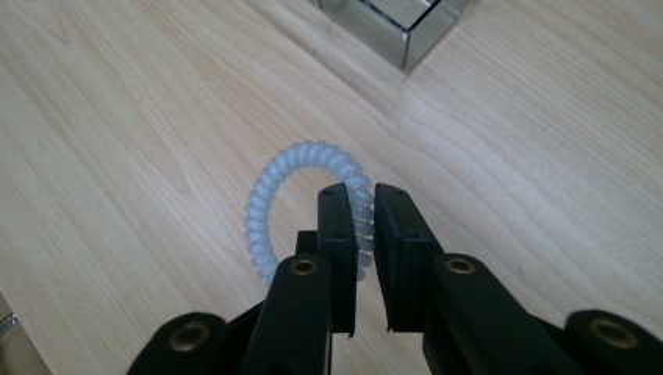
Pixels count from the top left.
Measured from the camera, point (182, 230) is 7.6 inches away.
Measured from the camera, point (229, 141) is 7.9 inches away.
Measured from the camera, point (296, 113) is 7.8 inches away.
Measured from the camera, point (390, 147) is 7.4 inches away.
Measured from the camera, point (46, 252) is 7.9 inches away.
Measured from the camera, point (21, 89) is 8.8 inches away.
